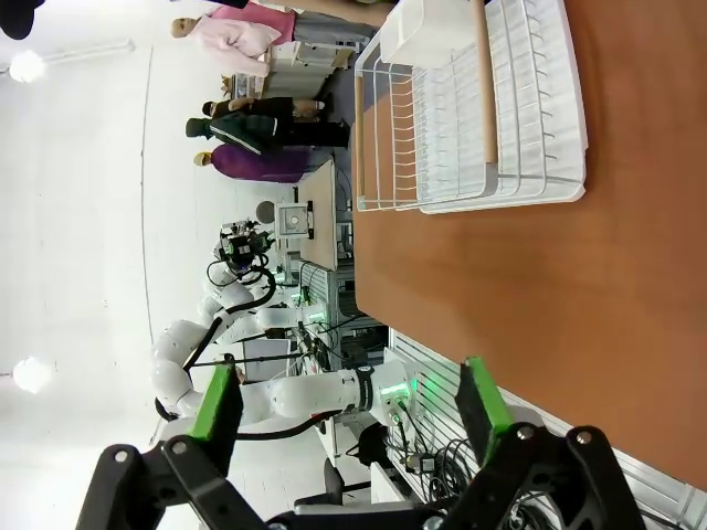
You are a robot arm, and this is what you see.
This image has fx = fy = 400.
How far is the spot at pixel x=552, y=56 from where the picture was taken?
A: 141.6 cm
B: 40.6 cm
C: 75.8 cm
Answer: B
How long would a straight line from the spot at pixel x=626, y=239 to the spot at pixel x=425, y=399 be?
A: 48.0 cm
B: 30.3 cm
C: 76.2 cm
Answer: C
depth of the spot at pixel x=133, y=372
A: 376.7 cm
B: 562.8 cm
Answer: A
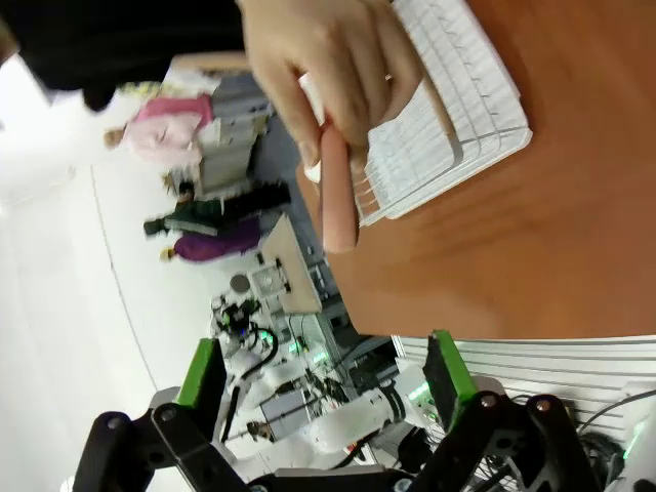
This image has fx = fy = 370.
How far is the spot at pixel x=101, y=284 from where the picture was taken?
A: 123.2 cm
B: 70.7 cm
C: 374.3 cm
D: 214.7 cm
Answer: C
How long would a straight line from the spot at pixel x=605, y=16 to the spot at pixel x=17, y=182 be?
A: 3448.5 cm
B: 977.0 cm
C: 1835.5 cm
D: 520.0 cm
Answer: D
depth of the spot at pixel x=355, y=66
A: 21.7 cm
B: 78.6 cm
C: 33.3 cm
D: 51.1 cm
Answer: A
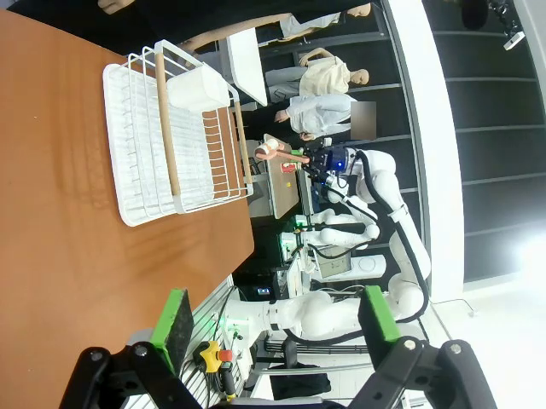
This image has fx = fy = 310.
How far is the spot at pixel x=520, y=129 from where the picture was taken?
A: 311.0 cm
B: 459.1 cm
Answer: A
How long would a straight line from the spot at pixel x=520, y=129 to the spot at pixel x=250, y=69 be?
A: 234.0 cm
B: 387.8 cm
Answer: B
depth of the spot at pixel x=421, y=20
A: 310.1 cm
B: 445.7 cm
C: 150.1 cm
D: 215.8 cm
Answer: A
